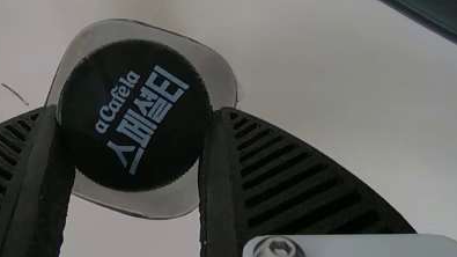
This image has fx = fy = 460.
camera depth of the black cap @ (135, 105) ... 11 cm
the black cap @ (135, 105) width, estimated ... 4 cm
